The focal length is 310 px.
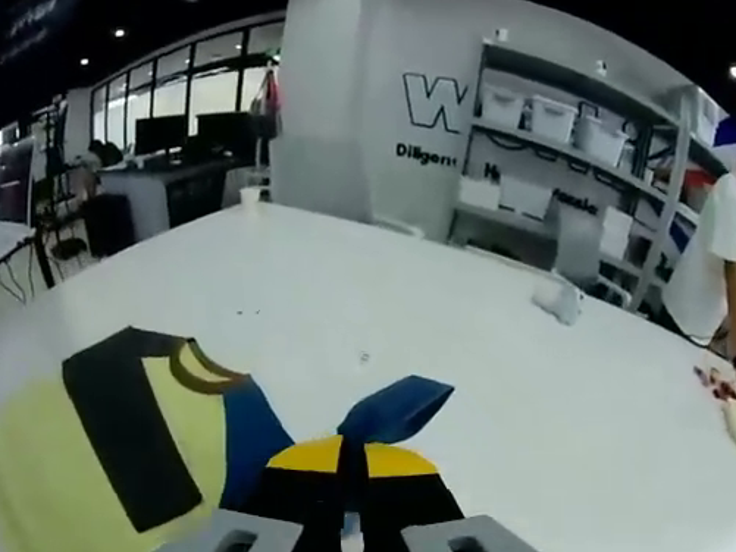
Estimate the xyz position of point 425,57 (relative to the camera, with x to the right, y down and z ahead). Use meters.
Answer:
(0.496, -1.793, 2.062)

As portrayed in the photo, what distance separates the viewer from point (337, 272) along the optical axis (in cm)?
68.4

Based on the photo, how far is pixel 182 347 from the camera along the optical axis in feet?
1.27

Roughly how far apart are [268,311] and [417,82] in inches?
95.27

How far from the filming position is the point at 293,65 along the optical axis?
218.9 centimetres

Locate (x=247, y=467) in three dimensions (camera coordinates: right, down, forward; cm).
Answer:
(-12.1, 19.5, 25.5)

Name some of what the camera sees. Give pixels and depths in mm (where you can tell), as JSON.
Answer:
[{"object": "blue sleeve", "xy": [391, 407], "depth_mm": 128}, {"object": "shirt", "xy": [65, 473]}]

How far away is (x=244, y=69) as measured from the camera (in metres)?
3.00

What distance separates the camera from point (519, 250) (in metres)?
2.26

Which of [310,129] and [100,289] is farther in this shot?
[310,129]

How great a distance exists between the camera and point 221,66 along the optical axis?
9.989ft

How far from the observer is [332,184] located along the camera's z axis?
1.28 m

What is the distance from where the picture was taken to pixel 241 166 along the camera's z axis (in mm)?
2332

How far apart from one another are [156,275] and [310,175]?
0.81m

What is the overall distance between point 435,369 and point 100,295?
0.65m

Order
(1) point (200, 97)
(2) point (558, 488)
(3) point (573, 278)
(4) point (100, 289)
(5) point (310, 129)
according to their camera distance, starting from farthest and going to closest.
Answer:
(1) point (200, 97)
(5) point (310, 129)
(3) point (573, 278)
(4) point (100, 289)
(2) point (558, 488)

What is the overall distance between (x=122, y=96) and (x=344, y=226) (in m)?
5.91

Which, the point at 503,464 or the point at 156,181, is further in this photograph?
the point at 156,181
